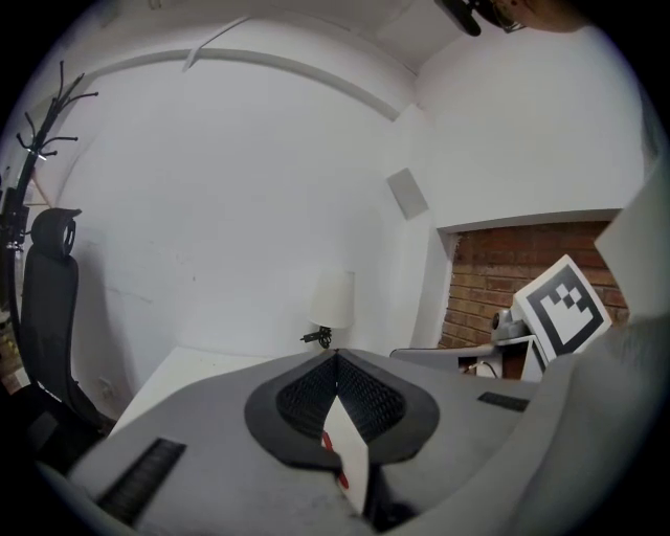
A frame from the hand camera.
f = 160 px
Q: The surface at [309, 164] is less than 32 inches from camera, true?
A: Yes
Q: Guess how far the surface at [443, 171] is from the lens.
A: Looks like 25.9 inches.
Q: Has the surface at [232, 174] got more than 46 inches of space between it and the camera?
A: No
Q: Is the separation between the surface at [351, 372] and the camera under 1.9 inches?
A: No
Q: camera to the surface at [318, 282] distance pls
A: About 20.1 inches.
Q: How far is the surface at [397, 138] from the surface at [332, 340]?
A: I get 43.2 inches.
